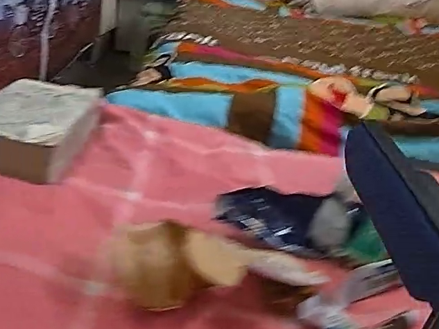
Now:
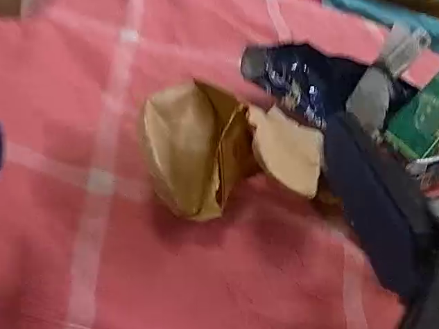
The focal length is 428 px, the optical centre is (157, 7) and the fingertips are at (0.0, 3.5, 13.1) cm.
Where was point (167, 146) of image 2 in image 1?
[137, 261]
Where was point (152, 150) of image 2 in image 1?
[125, 264]
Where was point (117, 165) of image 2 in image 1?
[108, 278]
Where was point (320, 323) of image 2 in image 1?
out of view
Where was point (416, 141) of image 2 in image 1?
[372, 249]
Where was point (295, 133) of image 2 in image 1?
[228, 248]
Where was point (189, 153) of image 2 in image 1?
[157, 267]
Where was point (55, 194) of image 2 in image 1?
[60, 293]
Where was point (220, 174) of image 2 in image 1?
[177, 279]
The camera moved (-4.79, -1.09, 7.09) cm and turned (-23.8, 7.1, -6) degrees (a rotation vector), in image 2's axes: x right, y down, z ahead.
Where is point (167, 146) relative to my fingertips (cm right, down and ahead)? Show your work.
In image 1: (137, 261)
Lens distortion: too large to triangulate
Estimated depth ≈ 14.0 cm
Right of the camera ≈ 0.3 cm
Down from the camera ≈ 4.7 cm
Offset = (right, down, depth) - fingertips = (0.3, 4.7, 14.0) - (0.0, 3.5, 13.1) = (0.3, 1.2, 0.9) cm
Between the fingers? maybe
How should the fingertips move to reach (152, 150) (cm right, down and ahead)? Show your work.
In image 1: (125, 264)
Lens distortion: too large to triangulate
Estimated depth ≈ 13.4 cm
Right of the camera ≈ -0.2 cm
Down from the camera ≈ 4.7 cm
Offset = (right, down, depth) - fingertips = (-0.2, 4.7, 13.4) - (0.0, 3.5, 13.1) = (-0.2, 1.2, 0.3) cm
Between the fingers? maybe
